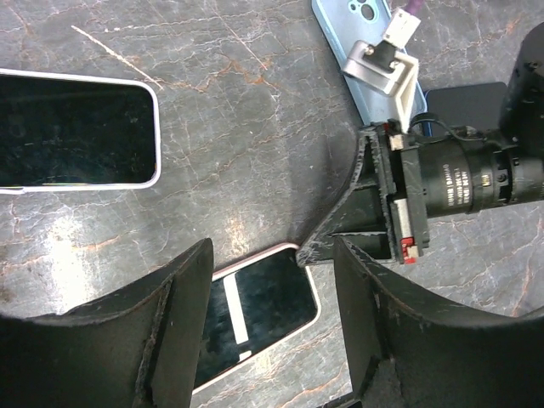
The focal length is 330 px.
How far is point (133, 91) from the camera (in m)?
0.231
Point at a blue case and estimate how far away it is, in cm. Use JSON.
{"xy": [344, 25], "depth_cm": 31.5}
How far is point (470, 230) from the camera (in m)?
0.386
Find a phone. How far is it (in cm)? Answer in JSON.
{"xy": [78, 132], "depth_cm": 21.8}
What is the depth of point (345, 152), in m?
0.317
